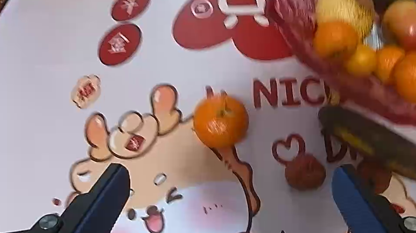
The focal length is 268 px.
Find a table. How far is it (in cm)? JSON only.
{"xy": [25, 69], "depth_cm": 28.0}
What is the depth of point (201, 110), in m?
0.208
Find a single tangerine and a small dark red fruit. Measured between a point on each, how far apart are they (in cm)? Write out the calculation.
Single tangerine: pixel (221, 120), depth: about 20.0 cm
Small dark red fruit: pixel (305, 171), depth: about 18.7 cm
Offset across the image: about 7.3 cm
Depth offset = 20.0 - 18.7 = 1.3 cm
Total distance = sqrt(offset across the image^2 + depth offset^2) = sqrt(7.3^2 + 1.3^2) = 7.4 cm
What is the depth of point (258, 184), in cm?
20.8
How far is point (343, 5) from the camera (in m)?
0.217
